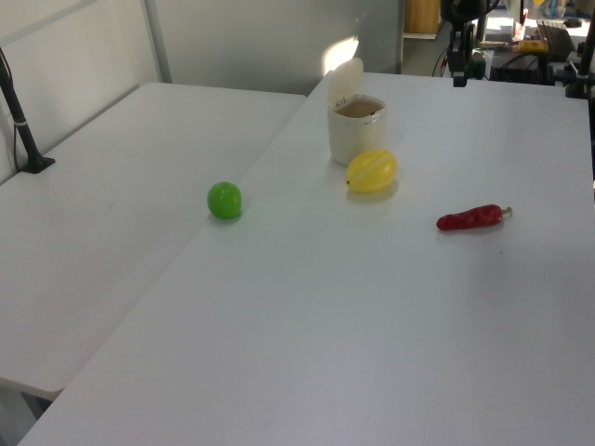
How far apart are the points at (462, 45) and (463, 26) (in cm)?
3.7
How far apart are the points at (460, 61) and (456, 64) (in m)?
0.023
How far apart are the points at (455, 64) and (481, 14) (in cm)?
9.1
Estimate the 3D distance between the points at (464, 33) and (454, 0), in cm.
5.7
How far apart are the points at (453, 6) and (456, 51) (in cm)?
7.2
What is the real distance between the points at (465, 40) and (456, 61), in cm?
3.7
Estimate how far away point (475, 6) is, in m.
0.917
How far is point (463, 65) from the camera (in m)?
0.969
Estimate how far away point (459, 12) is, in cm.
92.3
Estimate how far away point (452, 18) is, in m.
0.934
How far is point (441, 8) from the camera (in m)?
0.948
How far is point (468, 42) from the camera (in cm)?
96.5
